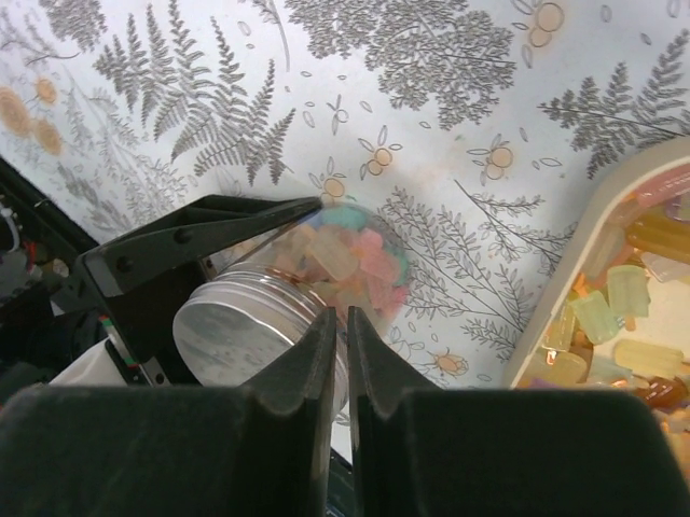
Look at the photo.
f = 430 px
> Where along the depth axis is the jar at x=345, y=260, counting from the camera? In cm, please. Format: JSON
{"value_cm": 22.1}
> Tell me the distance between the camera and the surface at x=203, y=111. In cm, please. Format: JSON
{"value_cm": 26.7}
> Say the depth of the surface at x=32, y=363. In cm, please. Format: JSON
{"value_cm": 26.3}
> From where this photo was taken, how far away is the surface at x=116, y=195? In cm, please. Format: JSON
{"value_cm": 33.8}
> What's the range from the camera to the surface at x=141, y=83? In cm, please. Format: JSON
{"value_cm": 27.8}
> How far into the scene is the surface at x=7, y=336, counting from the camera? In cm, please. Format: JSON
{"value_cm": 26.3}
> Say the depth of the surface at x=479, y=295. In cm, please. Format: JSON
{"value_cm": 24.3}
